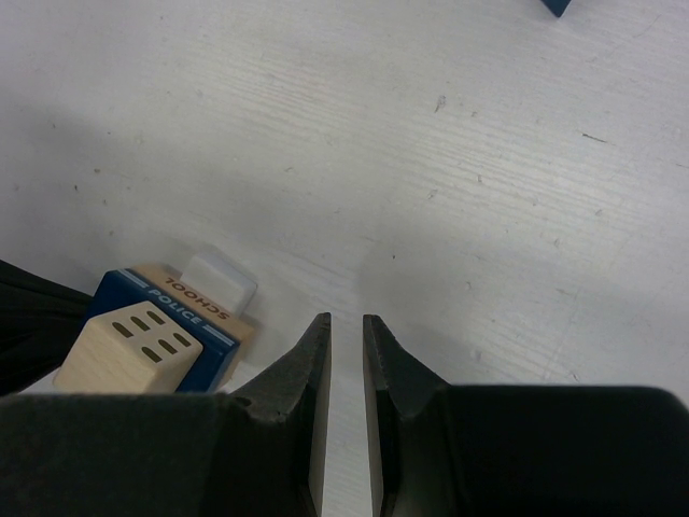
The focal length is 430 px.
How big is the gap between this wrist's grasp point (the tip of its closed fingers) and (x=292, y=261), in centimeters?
5.7

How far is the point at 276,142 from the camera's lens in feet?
0.62

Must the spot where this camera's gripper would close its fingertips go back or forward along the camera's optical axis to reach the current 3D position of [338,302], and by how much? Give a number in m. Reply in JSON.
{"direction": "forward", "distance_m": 0.044}

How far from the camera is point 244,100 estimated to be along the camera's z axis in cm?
19.1

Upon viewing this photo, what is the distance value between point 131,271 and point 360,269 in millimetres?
94

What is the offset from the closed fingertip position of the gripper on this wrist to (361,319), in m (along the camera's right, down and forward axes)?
(0.005, 0.007, 0.043)

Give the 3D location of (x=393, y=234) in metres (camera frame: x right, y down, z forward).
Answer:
(0.018, -0.013, 0.185)

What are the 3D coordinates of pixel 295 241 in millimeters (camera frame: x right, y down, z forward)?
(-26, -11, 194)

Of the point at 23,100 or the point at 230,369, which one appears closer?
the point at 230,369

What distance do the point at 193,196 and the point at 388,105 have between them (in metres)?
0.10

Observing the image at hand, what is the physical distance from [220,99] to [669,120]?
0.19m

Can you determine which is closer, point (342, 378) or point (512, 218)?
point (512, 218)

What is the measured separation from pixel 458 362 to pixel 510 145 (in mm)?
94

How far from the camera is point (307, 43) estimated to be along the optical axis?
18.3 centimetres

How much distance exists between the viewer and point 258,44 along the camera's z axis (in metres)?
0.19

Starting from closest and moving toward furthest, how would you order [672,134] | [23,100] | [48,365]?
1. [672,134]
2. [48,365]
3. [23,100]

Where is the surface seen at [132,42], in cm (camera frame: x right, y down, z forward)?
(-10.3, -10.4, 19.5)

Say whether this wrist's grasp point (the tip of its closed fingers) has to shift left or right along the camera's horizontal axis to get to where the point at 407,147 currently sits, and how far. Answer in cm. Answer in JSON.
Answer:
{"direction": "right", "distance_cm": 2.4}

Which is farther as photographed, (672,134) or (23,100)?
(23,100)

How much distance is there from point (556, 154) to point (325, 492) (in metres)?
0.18

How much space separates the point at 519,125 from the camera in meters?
0.17

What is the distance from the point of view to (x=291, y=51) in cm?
18.4

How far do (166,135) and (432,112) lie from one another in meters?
0.12

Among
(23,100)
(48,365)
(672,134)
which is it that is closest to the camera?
(672,134)

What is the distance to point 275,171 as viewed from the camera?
7.57 inches

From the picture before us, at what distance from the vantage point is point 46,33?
0.661ft

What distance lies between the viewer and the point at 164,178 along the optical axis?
0.20 meters
